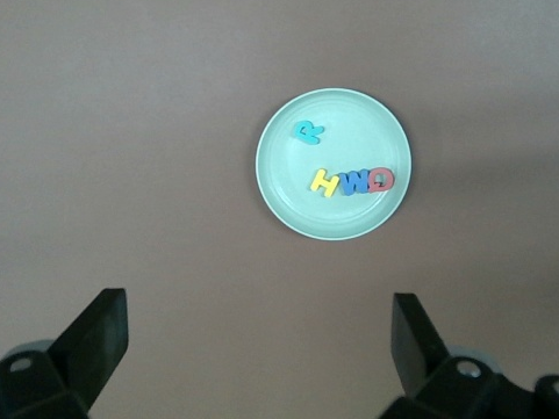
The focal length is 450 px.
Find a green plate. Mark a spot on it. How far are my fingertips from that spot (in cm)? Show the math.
Where the fingertips would meet: pixel (261, 315), depth ≈ 16.4 cm
Green plate: pixel (338, 131), depth ≈ 59.8 cm
Forward = object depth - fingertip depth = 59.8 - 16.4 = 43.4 cm
Right of the fingertips ≈ 7.5 cm
Down from the fingertips ≈ -8.0 cm
Straight-line distance = √(forward² + right² + down²) = √(43.4² + 7.5² + (-8.0)²) = 44.8 cm
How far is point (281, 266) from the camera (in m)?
0.629
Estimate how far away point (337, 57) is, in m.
0.588
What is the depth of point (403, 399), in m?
0.088
